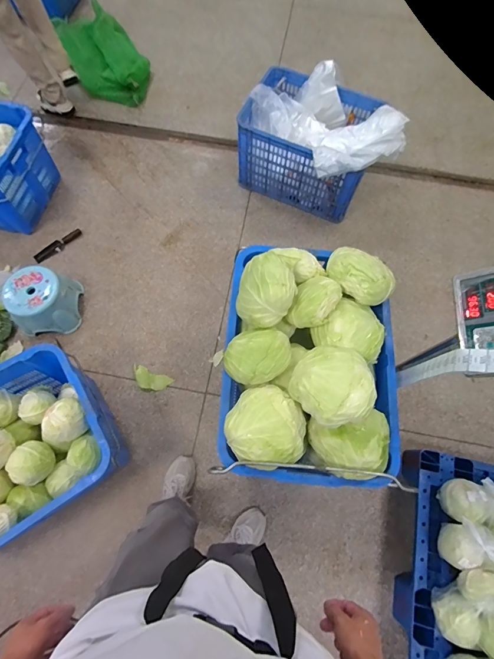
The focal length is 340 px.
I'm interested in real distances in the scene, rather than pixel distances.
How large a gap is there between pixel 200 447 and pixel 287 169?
1275 mm

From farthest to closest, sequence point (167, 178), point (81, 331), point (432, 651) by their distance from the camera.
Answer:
point (167, 178), point (81, 331), point (432, 651)

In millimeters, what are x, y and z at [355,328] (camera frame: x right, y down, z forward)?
(291, -2, 910)

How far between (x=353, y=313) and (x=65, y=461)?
987 mm

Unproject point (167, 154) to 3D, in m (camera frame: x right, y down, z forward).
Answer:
(-0.429, -0.950, 1.842)

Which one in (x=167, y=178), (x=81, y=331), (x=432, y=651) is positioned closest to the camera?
(x=432, y=651)

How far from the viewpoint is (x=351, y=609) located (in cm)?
55.6

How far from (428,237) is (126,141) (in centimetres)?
168.3

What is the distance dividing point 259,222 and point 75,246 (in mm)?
900

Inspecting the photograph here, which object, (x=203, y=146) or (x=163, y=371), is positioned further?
(x=203, y=146)

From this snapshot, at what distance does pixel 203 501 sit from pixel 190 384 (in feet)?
1.466

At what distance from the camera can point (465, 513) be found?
3.352ft

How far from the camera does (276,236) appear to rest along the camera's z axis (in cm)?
166.6

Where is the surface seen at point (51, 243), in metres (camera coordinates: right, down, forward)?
(-0.923, -0.408, 1.607)

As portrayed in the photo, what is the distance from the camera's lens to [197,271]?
5.297ft

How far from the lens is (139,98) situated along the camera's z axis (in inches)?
77.23

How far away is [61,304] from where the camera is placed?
4.574 feet

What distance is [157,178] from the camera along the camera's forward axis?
1774 millimetres

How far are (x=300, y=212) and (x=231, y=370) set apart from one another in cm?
116.2

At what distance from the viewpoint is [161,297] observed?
61.33 inches

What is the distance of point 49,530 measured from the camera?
47.87 inches

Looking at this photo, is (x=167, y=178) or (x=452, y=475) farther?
(x=167, y=178)

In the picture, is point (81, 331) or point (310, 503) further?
point (81, 331)
